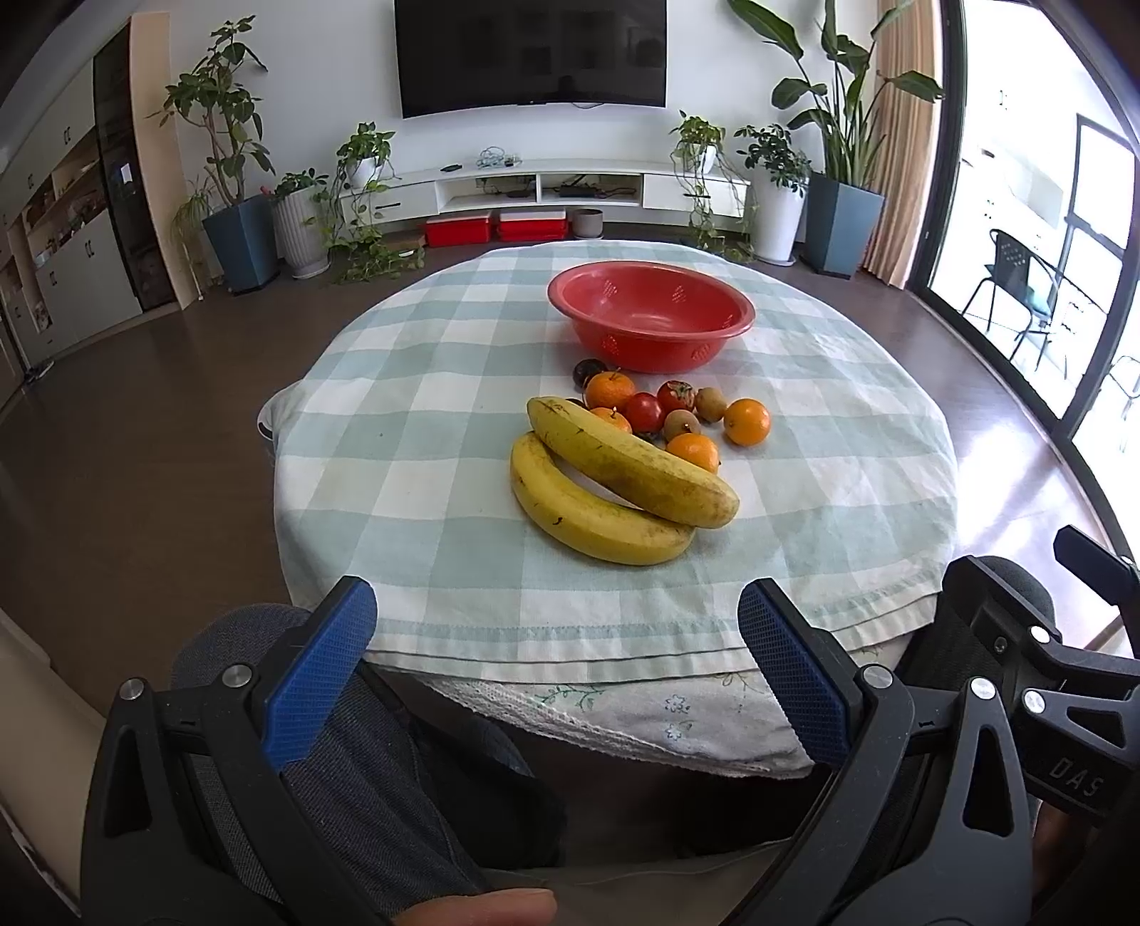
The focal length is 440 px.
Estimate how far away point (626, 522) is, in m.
0.251
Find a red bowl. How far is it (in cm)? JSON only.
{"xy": [643, 316], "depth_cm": 48.0}
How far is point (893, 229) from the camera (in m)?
1.709
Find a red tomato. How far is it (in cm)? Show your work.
Position in the image: (643, 413)
Edges: (634, 395), (656, 432)
Size in pixels = √((656 − 634)² + (432 − 395)²) = 43 px
Physical size ≈ 3.3 cm
Distance from the camera = focal length × physical size ÷ size in pixels = 440 × 3.3 ÷ 43 = 33.8 cm
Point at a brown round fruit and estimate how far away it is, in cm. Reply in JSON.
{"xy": [678, 422], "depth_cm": 32.2}
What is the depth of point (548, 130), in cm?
183.1
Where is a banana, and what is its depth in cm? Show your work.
Position in the image: (662, 484)
Edges: (614, 492), (641, 439)
Size in pixels = √((641 − 614)² + (492 − 439)²) = 59 px
Physical size ≈ 3.6 cm
Distance from the camera = focal length × physical size ÷ size in pixels = 440 × 3.6 ÷ 59 = 26.8 cm
